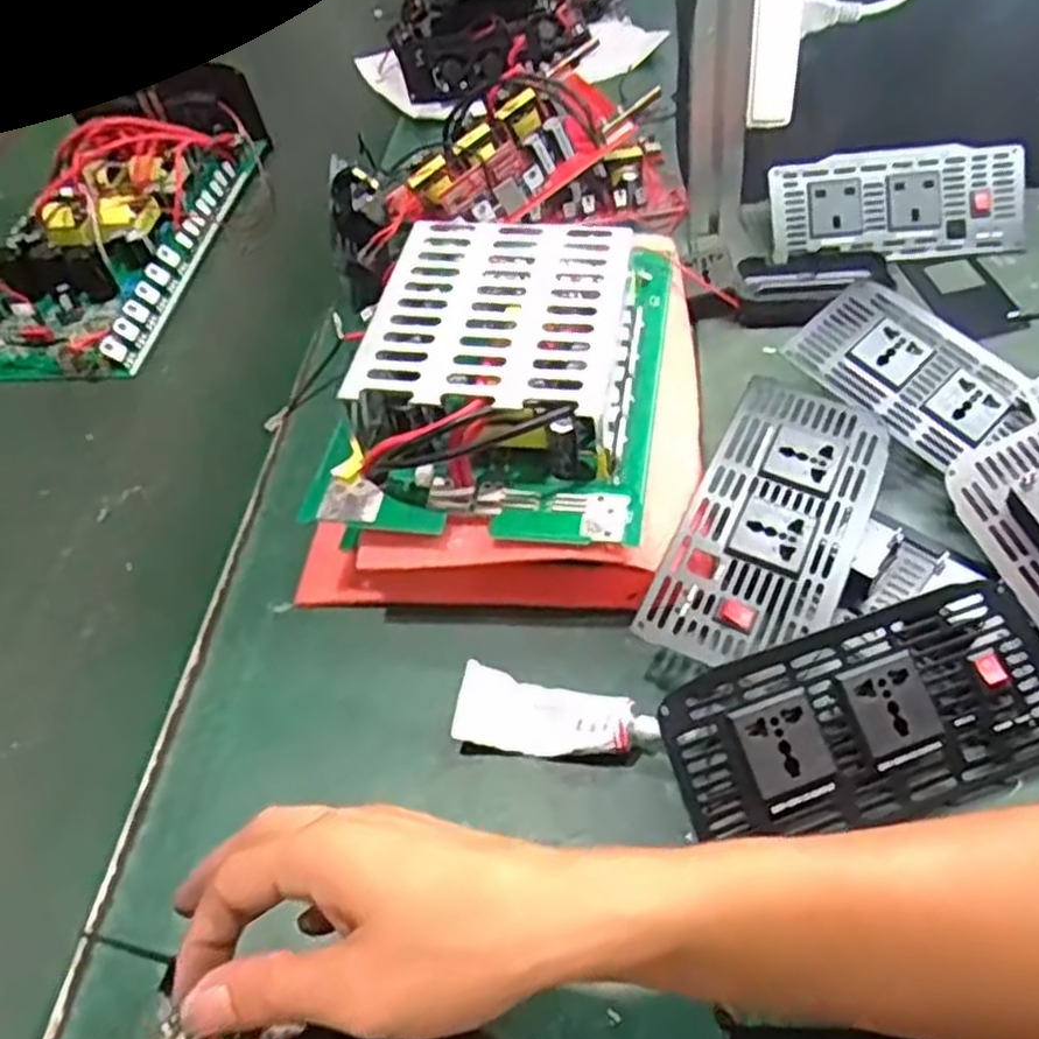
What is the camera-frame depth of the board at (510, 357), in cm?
50.7
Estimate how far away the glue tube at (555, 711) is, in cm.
43.9
